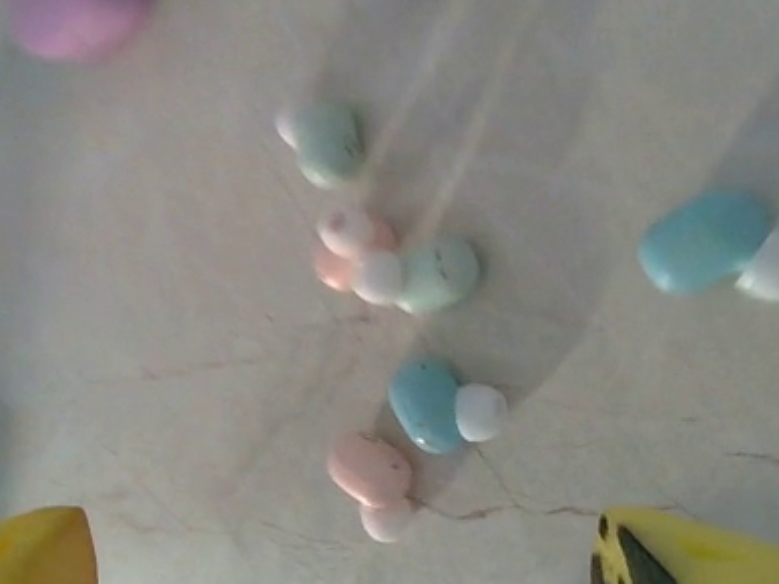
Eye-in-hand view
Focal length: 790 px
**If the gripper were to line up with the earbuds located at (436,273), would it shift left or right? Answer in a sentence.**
I'd say right.

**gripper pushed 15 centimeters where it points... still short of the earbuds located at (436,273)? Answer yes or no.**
No

